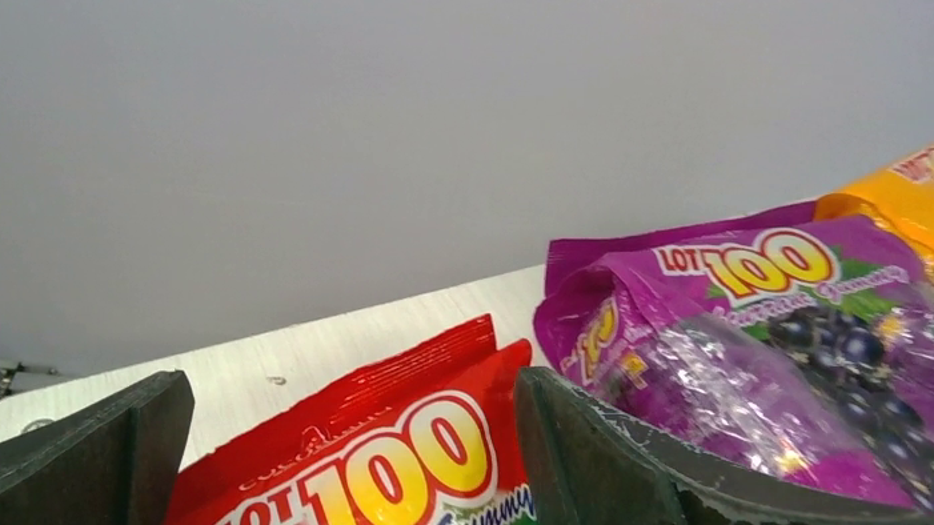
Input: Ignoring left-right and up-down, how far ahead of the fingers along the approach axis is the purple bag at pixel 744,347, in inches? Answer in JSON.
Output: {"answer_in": 0.7}
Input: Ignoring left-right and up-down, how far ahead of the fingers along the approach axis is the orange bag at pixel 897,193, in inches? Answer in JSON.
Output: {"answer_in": 4.2}
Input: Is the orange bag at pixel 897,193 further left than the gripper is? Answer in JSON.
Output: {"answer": false}
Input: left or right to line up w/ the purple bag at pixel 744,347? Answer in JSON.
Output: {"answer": "right"}
